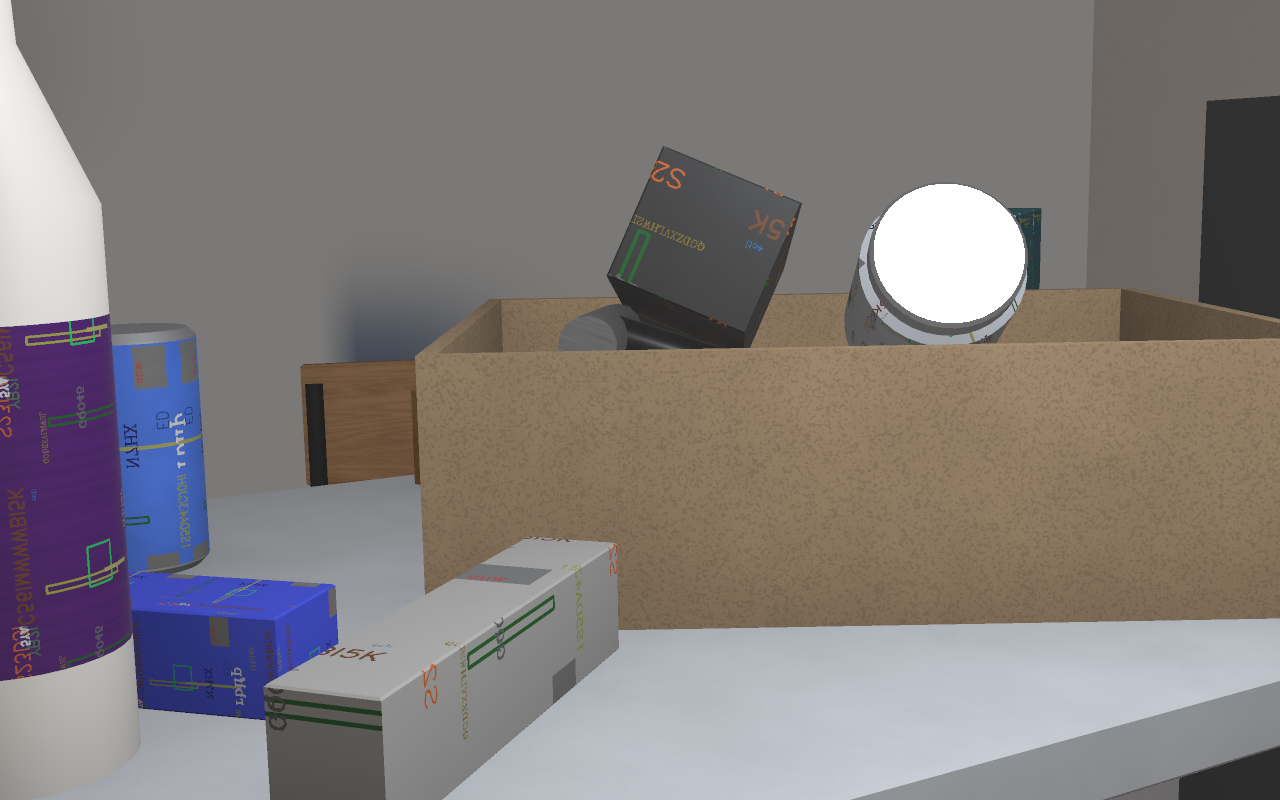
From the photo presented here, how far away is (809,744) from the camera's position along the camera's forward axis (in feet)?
1.594

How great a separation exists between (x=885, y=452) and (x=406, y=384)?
1777 millimetres

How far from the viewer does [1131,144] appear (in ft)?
17.654

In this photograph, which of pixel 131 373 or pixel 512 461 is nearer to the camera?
pixel 512 461

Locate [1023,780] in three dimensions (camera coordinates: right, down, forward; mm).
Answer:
(130, 129, 483)

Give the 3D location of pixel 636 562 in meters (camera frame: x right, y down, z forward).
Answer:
(-0.001, 0.069, 0.610)

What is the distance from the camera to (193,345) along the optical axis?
72.1 centimetres

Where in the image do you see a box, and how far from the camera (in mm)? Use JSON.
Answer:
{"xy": [444, 677], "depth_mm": 444}

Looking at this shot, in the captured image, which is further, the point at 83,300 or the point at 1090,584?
the point at 1090,584

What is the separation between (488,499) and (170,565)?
8.06 inches

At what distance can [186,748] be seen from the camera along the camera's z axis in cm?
49.2

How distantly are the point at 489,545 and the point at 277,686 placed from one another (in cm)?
19.4

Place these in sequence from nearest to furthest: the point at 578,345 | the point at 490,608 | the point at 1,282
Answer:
the point at 1,282, the point at 490,608, the point at 578,345

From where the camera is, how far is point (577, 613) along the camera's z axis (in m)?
0.544

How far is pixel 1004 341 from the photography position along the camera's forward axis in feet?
2.917

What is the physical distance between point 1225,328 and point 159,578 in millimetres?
525

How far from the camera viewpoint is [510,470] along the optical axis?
1.981 feet

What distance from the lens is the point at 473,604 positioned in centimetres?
49.9
